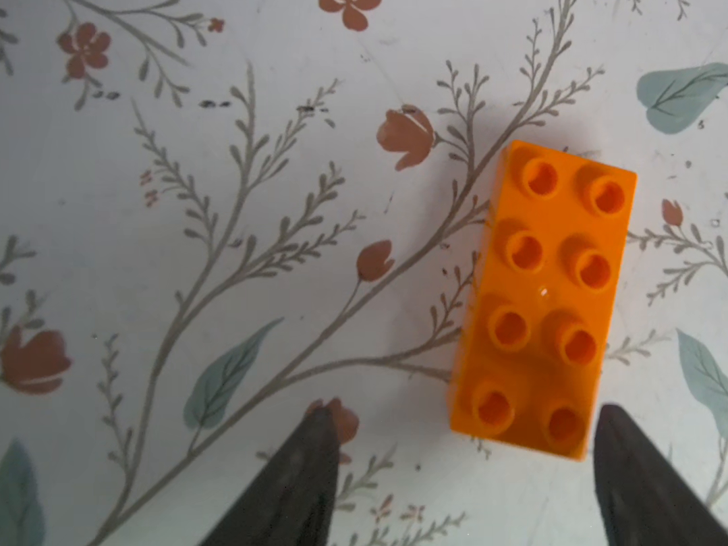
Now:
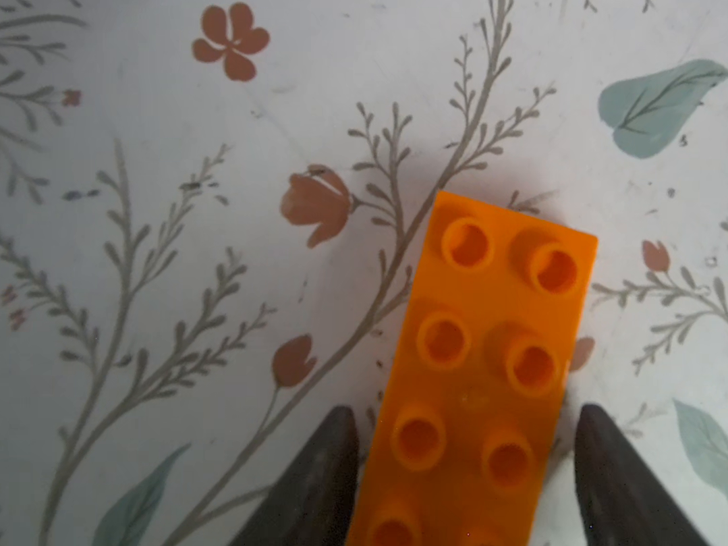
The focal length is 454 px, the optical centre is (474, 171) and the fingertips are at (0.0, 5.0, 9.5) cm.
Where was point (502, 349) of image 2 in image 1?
[571, 257]
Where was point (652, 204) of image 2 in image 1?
[673, 171]
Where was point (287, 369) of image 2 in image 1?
[369, 266]
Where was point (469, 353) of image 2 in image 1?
[546, 260]
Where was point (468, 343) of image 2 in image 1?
[545, 252]
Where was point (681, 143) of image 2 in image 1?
[699, 126]
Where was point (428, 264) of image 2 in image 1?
[508, 191]
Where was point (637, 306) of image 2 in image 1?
[654, 250]
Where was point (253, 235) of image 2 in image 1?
[352, 154]
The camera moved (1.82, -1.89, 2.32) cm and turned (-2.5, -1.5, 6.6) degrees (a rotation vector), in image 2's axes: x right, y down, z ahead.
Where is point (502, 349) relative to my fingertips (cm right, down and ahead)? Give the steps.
In image 1: (571, 257)
Lens distortion: small
Without the rotation = (571, 257) rotated by (2.5, 1.5, -6.6) degrees = (591, 225)
Disparity in y = 225 - 349 = -124 px
Pixels from centre = 225 - 171 = 54 px
Depth = (focal length × move down - pixels from centre × move ahead) / disparity = (454 × (-1.89) - 54 × 2.32) / (-124) = (-858.06 - 125.28) / (-124) = -983.34 / (-124) = 7.9 cm
Right of the camera ≈ 0.5 cm
Down from the camera ≈ 2.9 cm
Offset = (right, down, depth) - fingertips = (0.5, 2.9, 7.9) - (0.0, 5.0, 9.5) = (0.5, -2.1, -1.6) cm
Would closing now pinch that exact spot? no
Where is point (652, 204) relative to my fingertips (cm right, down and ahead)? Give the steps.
In image 1: (673, 171)
Lens distortion: small
Without the rotation = (673, 171) rotated by (2.5, 1.5, -6.6) degrees = (685, 127)
Disparity in y = 127 - 204 = -77 px
Pixels from centre = 127 - 171 = -44 px
Depth = (focal length × move down - pixels from centre × move ahead) / disparity = (454 × (-1.89) - (-44) × 2.32) / (-77) = (-858.06 - (-102.08)) / (-77) = -755.98 / (-77) = 9.8 cm
Right of the camera = (x - centre x) × depth / focal length = (652 - 474) × 9.8 / 454 = 3.8 cm
Down from the camera = (y - centre y) × depth / focal length = (204 - 171) × 9.8 / 454 = 0.7 cm
Offset = (right, down, depth) - fingertips = (3.8, 0.7, 9.8) - (0.0, 5.0, 9.5) = (3.8, -4.3, 0.3) cm
Would closing now pinch that exact spot? no
